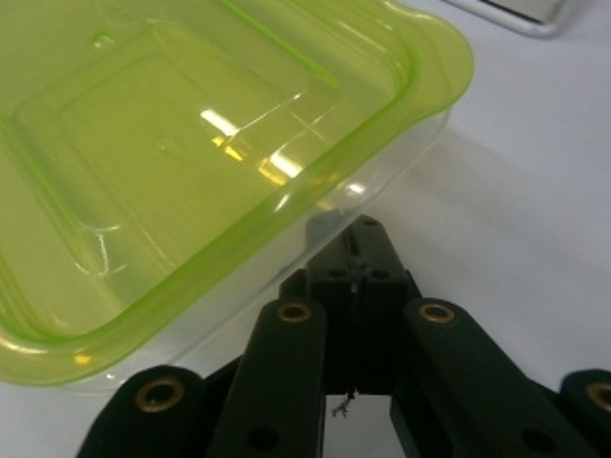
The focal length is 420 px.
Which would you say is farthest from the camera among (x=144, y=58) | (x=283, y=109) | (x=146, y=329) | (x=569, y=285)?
(x=144, y=58)

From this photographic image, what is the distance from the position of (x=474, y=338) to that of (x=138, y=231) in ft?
0.303

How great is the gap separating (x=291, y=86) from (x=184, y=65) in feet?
0.148

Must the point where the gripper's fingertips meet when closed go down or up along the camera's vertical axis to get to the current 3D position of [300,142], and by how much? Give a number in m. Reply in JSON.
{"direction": "up", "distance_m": 0.034}

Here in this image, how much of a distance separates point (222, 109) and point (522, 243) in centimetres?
10.5

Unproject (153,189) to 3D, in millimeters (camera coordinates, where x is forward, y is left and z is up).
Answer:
(126, 46, 12)

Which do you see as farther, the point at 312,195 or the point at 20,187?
the point at 20,187

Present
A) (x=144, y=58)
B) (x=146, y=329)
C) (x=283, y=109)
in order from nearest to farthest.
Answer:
(x=146, y=329) → (x=283, y=109) → (x=144, y=58)

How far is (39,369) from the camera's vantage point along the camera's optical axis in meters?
0.094

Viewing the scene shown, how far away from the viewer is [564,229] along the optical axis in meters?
0.123

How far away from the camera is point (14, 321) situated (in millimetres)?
102

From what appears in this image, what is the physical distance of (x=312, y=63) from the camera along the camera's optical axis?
0.153m

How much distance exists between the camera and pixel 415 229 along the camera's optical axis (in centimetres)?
12.6

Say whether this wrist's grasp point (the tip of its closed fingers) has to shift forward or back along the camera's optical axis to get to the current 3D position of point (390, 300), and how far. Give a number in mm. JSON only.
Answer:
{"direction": "back", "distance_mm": 39}

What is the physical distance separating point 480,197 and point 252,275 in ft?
0.248

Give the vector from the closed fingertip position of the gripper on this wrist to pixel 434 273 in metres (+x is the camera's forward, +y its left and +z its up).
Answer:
(0.008, -0.030, -0.007)

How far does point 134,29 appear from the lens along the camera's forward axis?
0.554 feet

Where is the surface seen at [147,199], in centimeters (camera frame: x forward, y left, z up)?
(12.4, 4.7, 0.9)

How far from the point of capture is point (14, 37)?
0.570 feet

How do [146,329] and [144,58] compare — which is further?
[144,58]

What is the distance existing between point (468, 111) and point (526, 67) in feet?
0.106

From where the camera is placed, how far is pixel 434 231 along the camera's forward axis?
126 mm

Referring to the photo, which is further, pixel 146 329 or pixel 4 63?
pixel 4 63

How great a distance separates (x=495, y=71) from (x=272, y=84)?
0.268 feet

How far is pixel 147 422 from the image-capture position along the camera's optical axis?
51 millimetres

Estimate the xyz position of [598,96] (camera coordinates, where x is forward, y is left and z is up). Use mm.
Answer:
(144, -101, 46)

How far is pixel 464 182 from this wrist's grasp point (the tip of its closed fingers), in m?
0.052
